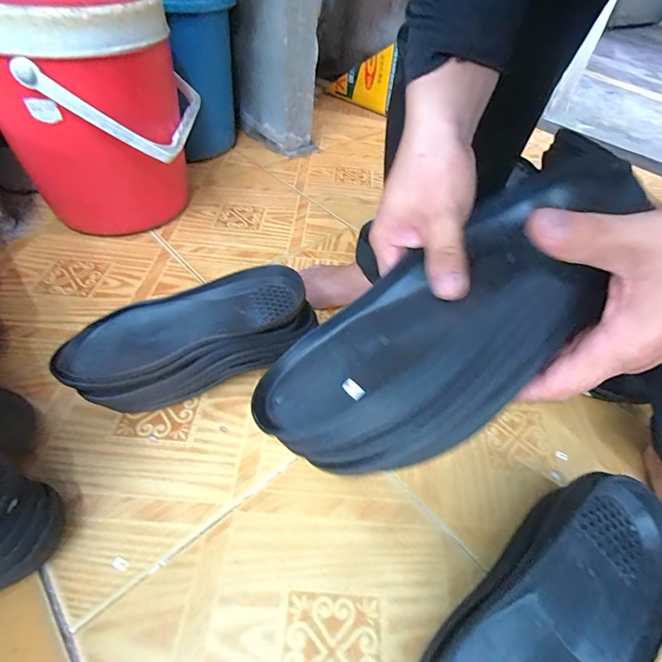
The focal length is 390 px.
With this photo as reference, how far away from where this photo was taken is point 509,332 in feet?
0.675

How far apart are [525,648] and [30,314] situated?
65.2cm

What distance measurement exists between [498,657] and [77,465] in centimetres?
41.0

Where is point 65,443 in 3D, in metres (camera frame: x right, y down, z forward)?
(-0.284, 0.120, 0.429)

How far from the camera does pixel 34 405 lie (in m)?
0.452

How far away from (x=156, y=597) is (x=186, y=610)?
0.030m

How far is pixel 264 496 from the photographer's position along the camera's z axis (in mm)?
413

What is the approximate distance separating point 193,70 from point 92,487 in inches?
29.03

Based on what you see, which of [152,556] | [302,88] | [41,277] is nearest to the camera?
[152,556]

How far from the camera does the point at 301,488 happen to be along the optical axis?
42.0cm

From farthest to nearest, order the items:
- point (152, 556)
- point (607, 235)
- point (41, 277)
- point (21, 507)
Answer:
point (41, 277) → point (152, 556) → point (21, 507) → point (607, 235)

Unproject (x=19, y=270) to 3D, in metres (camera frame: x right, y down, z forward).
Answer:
(-0.465, -0.092, 0.598)

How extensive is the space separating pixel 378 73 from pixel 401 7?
1.395 feet

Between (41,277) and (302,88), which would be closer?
(41,277)

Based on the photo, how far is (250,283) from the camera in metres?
0.490

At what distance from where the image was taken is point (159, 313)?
468mm

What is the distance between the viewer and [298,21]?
2.538ft

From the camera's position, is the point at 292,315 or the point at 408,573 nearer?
the point at 408,573

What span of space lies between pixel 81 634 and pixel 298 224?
2.078ft

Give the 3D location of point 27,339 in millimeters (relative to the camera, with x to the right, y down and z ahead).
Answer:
(-388, 10, 512)

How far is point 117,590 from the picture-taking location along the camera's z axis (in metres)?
0.350

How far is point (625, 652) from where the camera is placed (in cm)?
26.5

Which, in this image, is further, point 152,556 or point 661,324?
point 152,556
